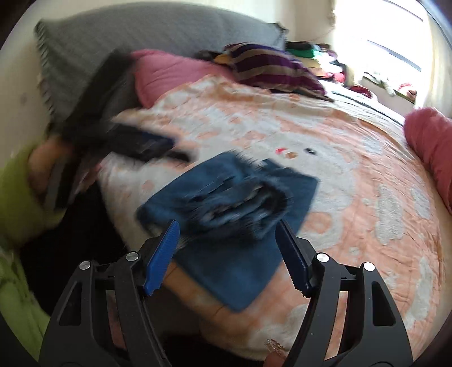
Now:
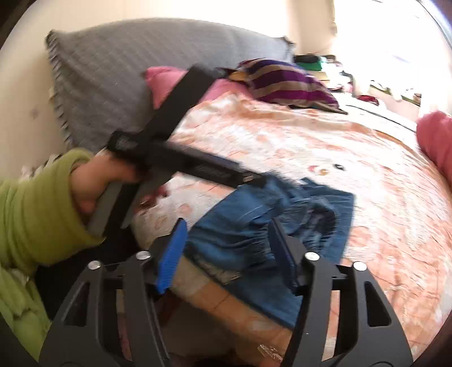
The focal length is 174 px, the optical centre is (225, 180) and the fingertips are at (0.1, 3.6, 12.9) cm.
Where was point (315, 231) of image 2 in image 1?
[260, 210]
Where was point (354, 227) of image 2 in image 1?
[313, 213]
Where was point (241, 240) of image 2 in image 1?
[186, 213]
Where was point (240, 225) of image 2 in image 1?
[186, 199]
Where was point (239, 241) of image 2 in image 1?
[185, 214]
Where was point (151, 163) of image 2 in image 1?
[88, 144]
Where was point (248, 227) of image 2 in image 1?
[193, 202]
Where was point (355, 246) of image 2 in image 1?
[311, 231]
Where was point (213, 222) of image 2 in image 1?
[165, 197]
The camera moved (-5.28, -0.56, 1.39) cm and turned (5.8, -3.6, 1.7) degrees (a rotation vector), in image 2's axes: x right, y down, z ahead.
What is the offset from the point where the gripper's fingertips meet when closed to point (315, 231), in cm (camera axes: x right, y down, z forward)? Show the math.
Match in image 1: (260, 210)
Lens distortion: too large to triangulate
Depth ≈ 18.3 cm
Right of the camera ≈ 10.8 cm
Down from the camera ≈ 6.2 cm
From the fingertips = (right, down, depth) − fingertips = (10.8, 6.2, 18.3) − (0.1, 3.6, 12.9) = (10.7, 2.6, 5.4) cm
Between the fingers? no
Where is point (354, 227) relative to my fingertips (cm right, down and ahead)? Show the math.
Match in image 1: (313, 213)
Lens distortion: too large to triangulate
Depth ≈ 22.1 cm
Right of the camera ≈ 21.2 cm
Down from the camera ≈ 7.9 cm
From the fingertips = (right, down, depth) − fingertips = (21.2, 7.9, 22.1) − (0.1, 3.6, 12.9) = (21.1, 4.3, 9.2) cm
Between the fingers? no
